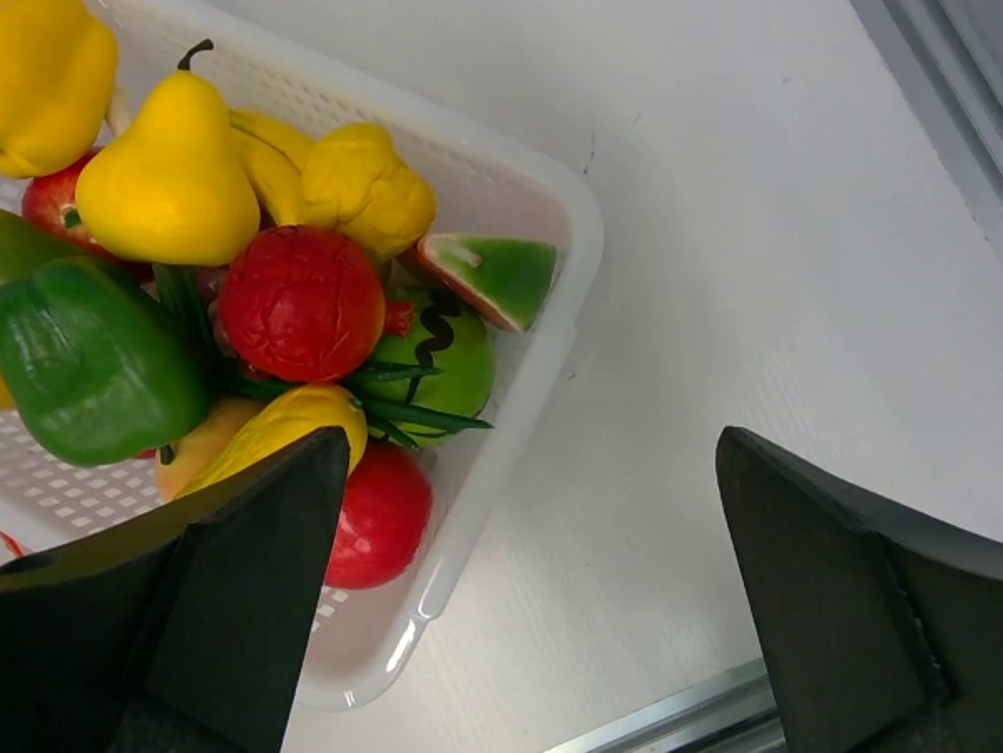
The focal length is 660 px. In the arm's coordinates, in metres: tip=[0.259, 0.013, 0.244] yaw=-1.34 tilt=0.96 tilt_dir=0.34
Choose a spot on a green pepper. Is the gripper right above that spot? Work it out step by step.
Green pepper: at (107, 384)
Where the gripper would land: (597, 425)
Gap right in the picture: about -0.193 m
Gap up in the picture: about 0.021 m
Picture right, in the arm's axes = (cos(yaw), sin(yaw)) = (cos(-1.34), sin(-1.34)) = (0.229, -0.973)
Picture up, in the arm's axes = (-sin(yaw), cos(yaw)) = (0.973, 0.229)
Move = gap right * picture right + gap up * picture up = -0.193 * (0.229, -0.973) + 0.021 * (0.973, 0.229) = (-0.024, 0.193) m
New position = tip + move = (0.259, 0.013) + (-0.024, 0.193) = (0.235, 0.206) m
Length of the move = sqrt((-0.024)^2 + 0.193^2) = 0.194 m
Lined up (within 0.02 m)? 0.194 >= 0.02, so no
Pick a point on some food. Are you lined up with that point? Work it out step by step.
Food: at (502, 275)
Where the gripper would land: (597, 425)
Gap right in the picture: about -0.027 m
Gap up in the picture: about 0.062 m
Picture right, in the arm's axes = (cos(yaw), sin(yaw)) = (cos(-1.34), sin(-1.34)) = (0.229, -0.973)
Picture up, in the arm's axes = (-sin(yaw), cos(yaw)) = (0.973, 0.229)
Move = gap right * picture right + gap up * picture up = -0.027 * (0.229, -0.973) + 0.062 * (0.973, 0.229) = (0.054, 0.040) m
New position = tip + move = (0.259, 0.013) + (0.054, 0.040) = (0.313, 0.053) m
Length of the move = sqrt(0.054^2 + 0.040^2) = 0.067 m
Lined up (within 0.02 m)? 0.067 >= 0.02, so no
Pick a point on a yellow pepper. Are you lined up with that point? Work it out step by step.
Yellow pepper: at (365, 193)
Where the gripper would land: (597, 425)
Gap right in the picture: about -0.090 m
Gap up in the picture: about 0.102 m
Picture right, in the arm's axes = (cos(yaw), sin(yaw)) = (cos(-1.34), sin(-1.34)) = (0.229, -0.973)
Picture up, in the arm's axes = (-sin(yaw), cos(yaw)) = (0.973, 0.229)
Move = gap right * picture right + gap up * picture up = -0.090 * (0.229, -0.973) + 0.102 * (0.973, 0.229) = (0.079, 0.111) m
New position = tip + move = (0.259, 0.013) + (0.079, 0.111) = (0.338, 0.124) m
Length of the move = sqrt(0.079^2 + 0.111^2) = 0.136 m
Lined up (within 0.02 m)? 0.136 >= 0.02, so no
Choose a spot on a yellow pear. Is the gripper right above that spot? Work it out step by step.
Yellow pear: at (164, 196)
Where the gripper would land: (597, 425)
Gap right in the picture: about -0.177 m
Gap up in the picture: about 0.103 m
Picture right, in the arm's axes = (cos(yaw), sin(yaw)) = (cos(-1.34), sin(-1.34)) = (0.229, -0.973)
Picture up, in the arm's axes = (-sin(yaw), cos(yaw)) = (0.973, 0.229)
Move = gap right * picture right + gap up * picture up = -0.177 * (0.229, -0.973) + 0.103 * (0.973, 0.229) = (0.060, 0.196) m
New position = tip + move = (0.259, 0.013) + (0.060, 0.196) = (0.319, 0.209) m
Length of the move = sqrt(0.060^2 + 0.196^2) = 0.205 m
Lined up (within 0.02 m)? 0.205 >= 0.02, so no
